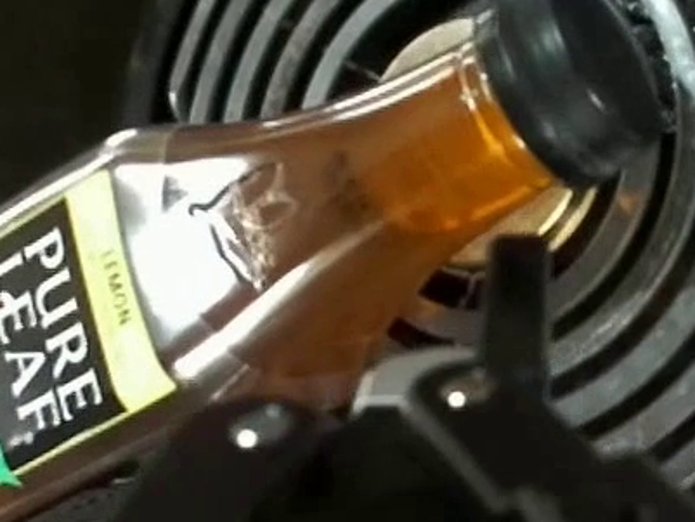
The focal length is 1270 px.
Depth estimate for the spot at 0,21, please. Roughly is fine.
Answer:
41 cm
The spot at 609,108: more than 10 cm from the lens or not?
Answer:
yes
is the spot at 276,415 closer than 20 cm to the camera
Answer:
yes
